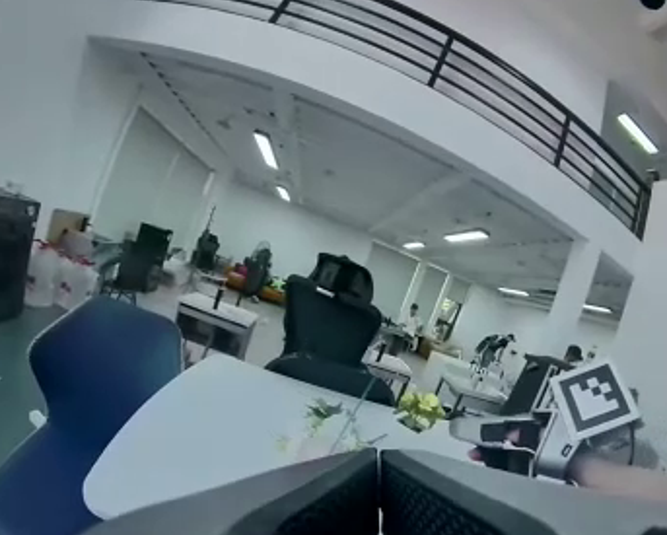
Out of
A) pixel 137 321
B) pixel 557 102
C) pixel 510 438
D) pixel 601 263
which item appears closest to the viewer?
pixel 510 438

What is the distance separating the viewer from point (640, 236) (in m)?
2.571

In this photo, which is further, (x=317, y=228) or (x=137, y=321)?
(x=317, y=228)

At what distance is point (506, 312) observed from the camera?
5.095 metres

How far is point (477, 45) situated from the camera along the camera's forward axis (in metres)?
2.406

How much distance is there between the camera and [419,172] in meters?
3.414

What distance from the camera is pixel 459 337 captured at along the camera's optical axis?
5.225m

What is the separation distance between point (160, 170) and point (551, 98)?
5420 millimetres

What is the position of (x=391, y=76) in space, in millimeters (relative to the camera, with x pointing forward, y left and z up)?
(2214, -437, 1579)

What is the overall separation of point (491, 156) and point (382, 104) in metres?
1.022

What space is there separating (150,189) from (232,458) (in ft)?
16.715

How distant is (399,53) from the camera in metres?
2.413

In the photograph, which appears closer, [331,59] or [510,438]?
[510,438]

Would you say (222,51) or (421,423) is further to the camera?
(222,51)

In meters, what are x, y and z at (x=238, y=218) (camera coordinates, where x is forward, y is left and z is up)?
(5.918, 1.921, 0.998)

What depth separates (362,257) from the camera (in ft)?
20.152

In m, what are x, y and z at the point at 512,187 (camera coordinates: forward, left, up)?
(2.322, -1.563, 0.756)

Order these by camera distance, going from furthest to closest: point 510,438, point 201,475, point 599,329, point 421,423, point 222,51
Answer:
point 599,329, point 222,51, point 421,423, point 201,475, point 510,438

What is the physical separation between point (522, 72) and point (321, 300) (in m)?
3.388

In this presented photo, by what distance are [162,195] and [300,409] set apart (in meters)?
5.282

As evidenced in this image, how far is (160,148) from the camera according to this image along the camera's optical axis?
4225mm

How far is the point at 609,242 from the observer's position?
2.389m

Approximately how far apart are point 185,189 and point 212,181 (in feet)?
1.877
